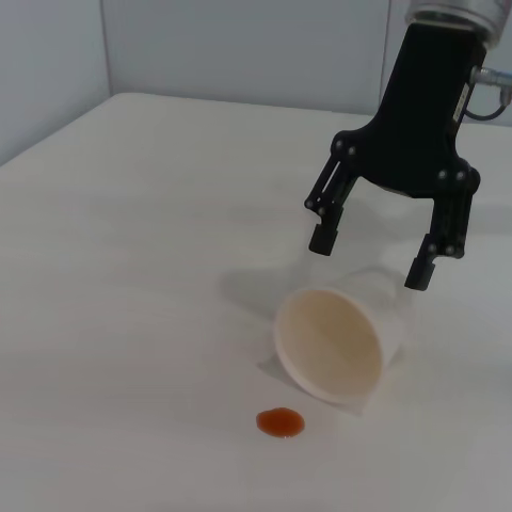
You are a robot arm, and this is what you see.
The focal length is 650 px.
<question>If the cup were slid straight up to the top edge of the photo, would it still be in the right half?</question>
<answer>Yes</answer>
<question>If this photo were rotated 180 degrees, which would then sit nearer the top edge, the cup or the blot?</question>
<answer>The blot</answer>
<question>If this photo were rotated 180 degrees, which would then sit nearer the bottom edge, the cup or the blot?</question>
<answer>The cup</answer>
